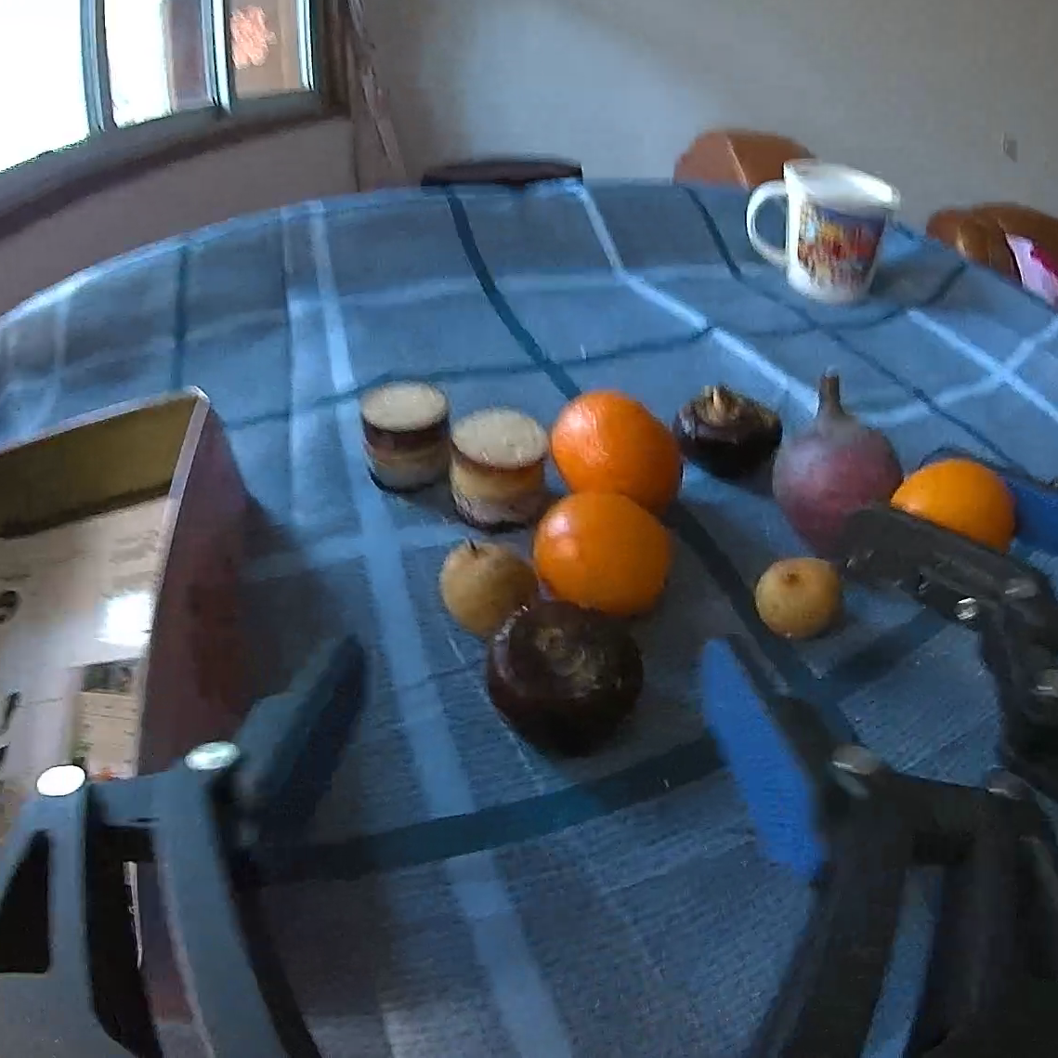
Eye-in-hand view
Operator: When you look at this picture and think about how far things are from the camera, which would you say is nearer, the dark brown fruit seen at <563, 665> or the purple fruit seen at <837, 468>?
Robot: Out of the dark brown fruit seen at <563, 665> and the purple fruit seen at <837, 468>, closest to the camera is the dark brown fruit.
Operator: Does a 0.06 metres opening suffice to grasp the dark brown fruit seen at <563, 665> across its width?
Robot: yes
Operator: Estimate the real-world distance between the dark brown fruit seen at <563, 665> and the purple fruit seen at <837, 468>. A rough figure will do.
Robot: The vector from the dark brown fruit seen at <563, 665> to the purple fruit seen at <837, 468> has a length of 11 centimetres.
